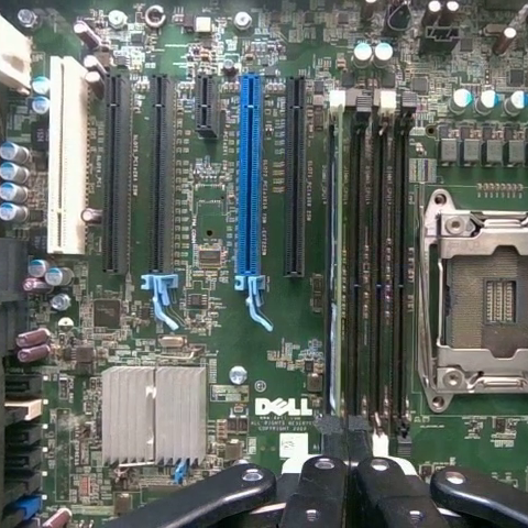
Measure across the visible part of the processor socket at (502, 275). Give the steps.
Real size ≈ 8.4 cm
Edge pixels: (502, 211), (502, 392)
Size in pixels = 392 - 211 = 181 px
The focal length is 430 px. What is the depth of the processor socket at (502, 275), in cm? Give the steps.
Depth = focal length × real size / size in pixels = 430 × 8.4 / 181 = 20.0 cm
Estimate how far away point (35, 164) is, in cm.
20.1
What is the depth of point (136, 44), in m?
0.202
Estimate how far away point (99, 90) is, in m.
0.197
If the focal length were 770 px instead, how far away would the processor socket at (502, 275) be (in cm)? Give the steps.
Depth = focal length × real size / size in pixels = 770 × 8.4 / 181 = 35.7 cm
